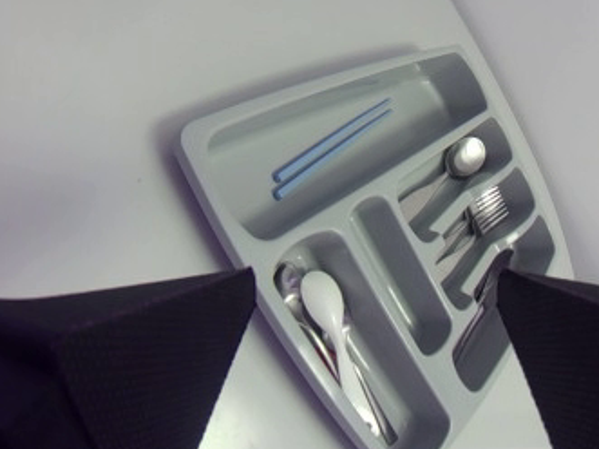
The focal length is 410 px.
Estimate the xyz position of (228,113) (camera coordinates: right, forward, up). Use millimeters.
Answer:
(-44, 240, 65)

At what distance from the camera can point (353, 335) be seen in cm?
28.9

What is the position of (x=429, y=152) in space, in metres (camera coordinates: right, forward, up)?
(0.108, 0.326, 0.059)

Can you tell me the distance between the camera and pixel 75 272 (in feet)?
0.655

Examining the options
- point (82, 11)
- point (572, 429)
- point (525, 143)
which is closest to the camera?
point (572, 429)

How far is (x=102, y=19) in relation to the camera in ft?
0.775

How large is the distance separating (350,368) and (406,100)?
286 millimetres

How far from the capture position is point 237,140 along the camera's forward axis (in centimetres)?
27.6

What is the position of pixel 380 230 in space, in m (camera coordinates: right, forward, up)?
(0.060, 0.302, -0.005)

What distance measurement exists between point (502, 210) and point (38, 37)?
0.481 m

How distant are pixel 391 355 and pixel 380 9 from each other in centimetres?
39.2

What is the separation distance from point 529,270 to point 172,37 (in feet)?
1.429

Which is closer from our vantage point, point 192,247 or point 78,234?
point 78,234

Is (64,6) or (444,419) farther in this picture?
(444,419)

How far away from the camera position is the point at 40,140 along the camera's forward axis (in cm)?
20.1

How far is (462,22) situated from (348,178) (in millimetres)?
463

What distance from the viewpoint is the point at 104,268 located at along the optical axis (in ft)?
0.689

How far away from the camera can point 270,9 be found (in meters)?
0.334

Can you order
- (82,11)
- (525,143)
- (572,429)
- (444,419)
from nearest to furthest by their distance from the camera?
(572,429)
(82,11)
(444,419)
(525,143)

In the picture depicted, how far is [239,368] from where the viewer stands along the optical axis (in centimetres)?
24.1

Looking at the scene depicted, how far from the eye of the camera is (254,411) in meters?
0.237

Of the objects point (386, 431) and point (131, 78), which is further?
point (386, 431)

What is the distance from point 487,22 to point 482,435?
2.044 ft
